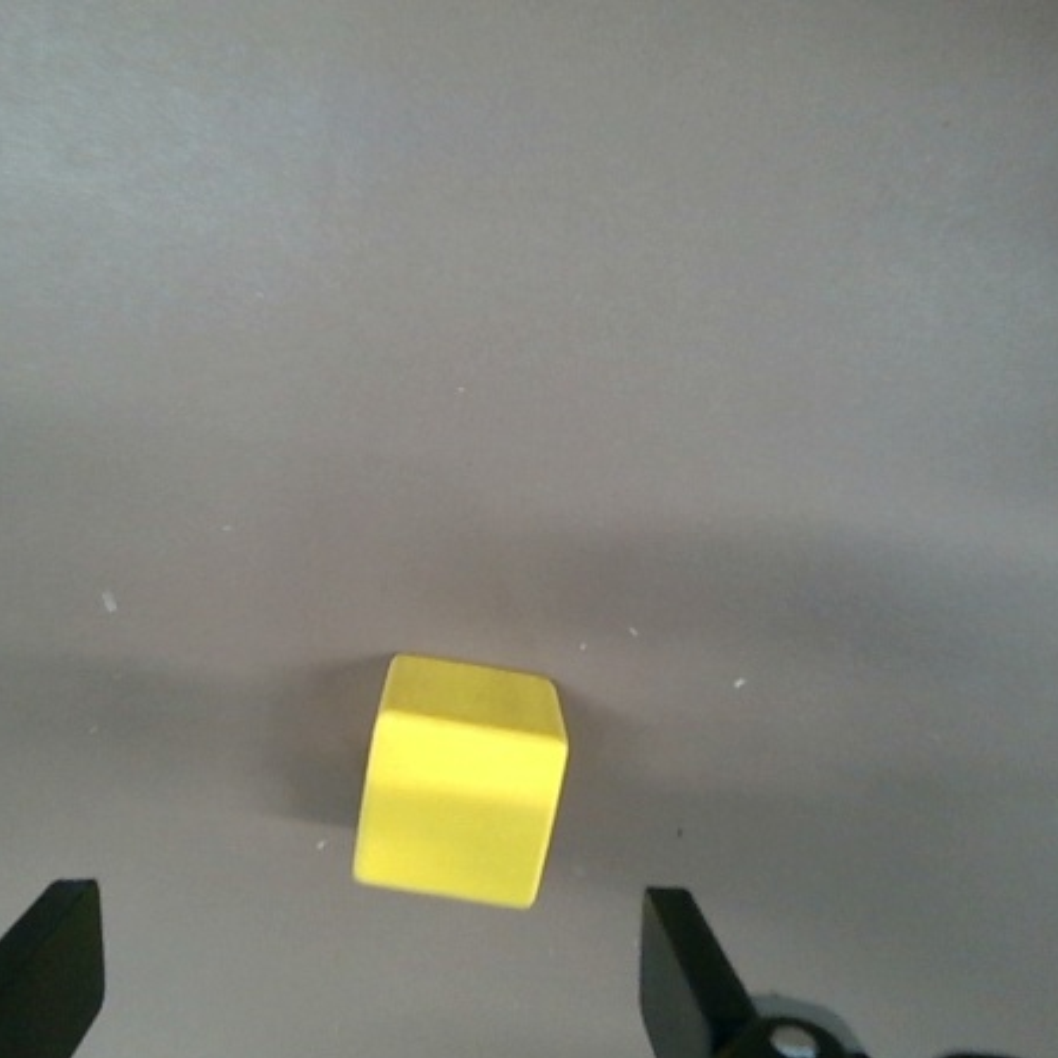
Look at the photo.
Query: Tell me how far into the scene the yellow block sits, measured from the camera. Measure in inches. A rough figure will do. Digits only.
Result: 9
Query: will need to grip the yellow block, how wide is it
Measure in inches. A rough figure will do. Digits only.
Result: 2
